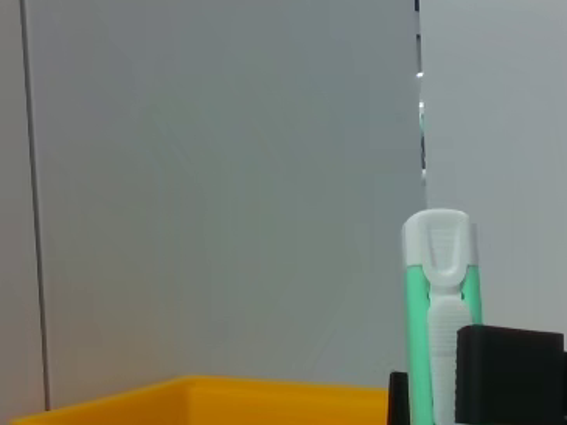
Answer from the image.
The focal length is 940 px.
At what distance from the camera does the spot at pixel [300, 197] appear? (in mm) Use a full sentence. The spot at pixel [300, 197] lies at roughly 667 millimeters from the camera.
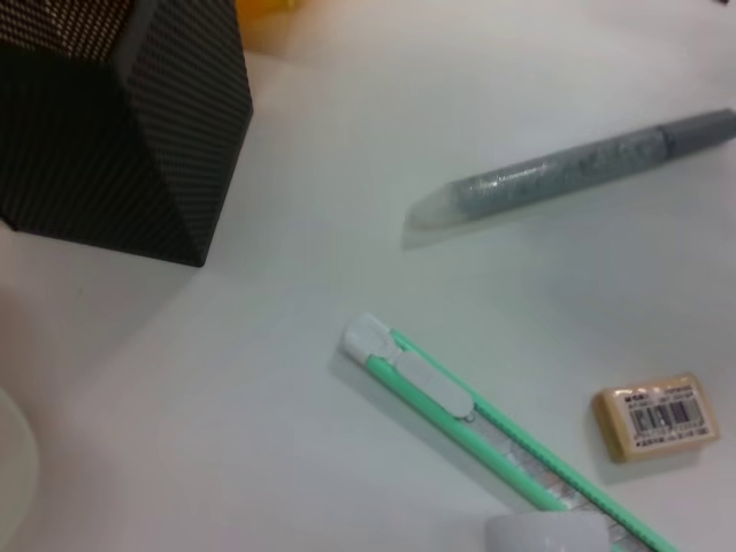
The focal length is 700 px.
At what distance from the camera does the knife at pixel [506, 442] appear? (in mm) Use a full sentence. The knife at pixel [506, 442] lies at roughly 226 millimeters from the camera.
